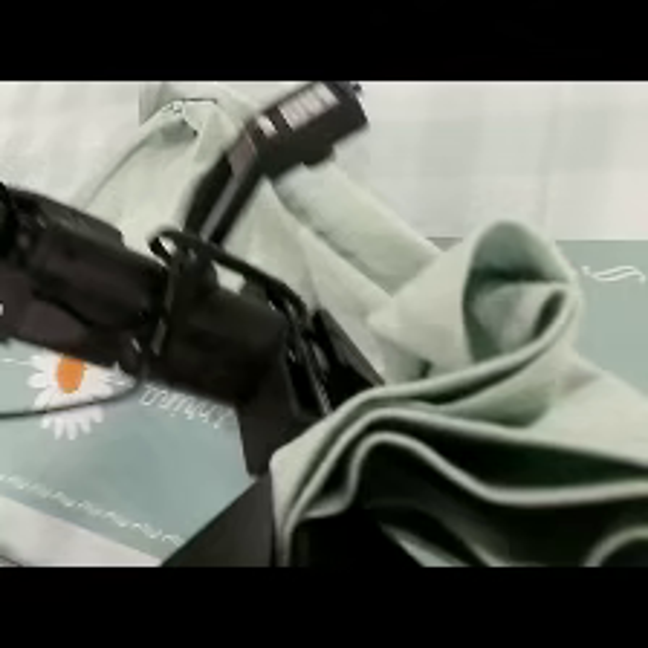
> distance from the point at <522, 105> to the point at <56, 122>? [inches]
18.3 inches
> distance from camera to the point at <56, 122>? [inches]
26.4 inches
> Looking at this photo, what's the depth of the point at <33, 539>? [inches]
24.0 inches
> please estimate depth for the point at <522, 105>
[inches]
16.2 inches
